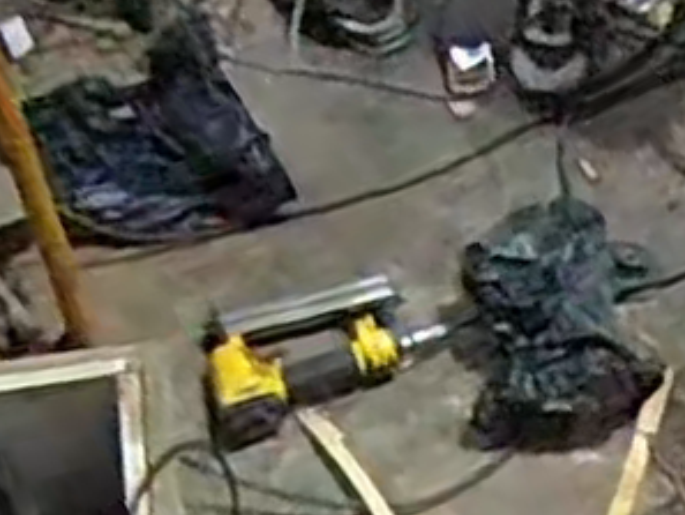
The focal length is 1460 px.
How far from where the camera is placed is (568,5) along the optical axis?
203.6 centimetres

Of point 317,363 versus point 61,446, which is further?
point 317,363

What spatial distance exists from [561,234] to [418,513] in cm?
37.5

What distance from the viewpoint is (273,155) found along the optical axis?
6.114 feet

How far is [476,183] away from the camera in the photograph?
6.111ft

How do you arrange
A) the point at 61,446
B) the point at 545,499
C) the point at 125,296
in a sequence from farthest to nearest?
the point at 125,296, the point at 545,499, the point at 61,446

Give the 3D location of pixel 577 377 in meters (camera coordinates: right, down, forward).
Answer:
(0.250, 0.128, 1.539)

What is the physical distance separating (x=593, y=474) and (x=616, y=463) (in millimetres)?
28

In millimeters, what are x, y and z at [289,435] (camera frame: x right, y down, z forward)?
(-55, 190, 1573)

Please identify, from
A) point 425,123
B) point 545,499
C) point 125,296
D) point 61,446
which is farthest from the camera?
point 425,123

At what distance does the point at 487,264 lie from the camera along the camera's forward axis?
1.601 metres

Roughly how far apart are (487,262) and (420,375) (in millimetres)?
150

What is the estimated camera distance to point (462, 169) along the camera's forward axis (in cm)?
186.6

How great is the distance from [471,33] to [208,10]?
359mm

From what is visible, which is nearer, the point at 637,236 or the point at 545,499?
the point at 545,499

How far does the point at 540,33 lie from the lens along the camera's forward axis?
6.592ft

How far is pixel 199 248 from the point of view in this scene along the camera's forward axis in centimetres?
178.4

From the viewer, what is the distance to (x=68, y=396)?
4.433 ft

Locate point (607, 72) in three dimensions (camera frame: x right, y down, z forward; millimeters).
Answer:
(364, -255, 1992)

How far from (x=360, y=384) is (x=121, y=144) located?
0.468m

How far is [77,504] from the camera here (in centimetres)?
142.8

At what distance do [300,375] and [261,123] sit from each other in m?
0.424
